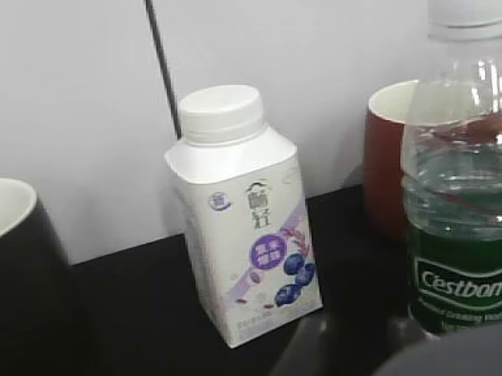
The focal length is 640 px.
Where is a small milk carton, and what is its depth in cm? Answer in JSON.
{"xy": [247, 216], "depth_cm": 30.2}
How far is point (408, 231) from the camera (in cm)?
27.8
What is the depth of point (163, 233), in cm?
42.3
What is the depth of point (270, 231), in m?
0.310
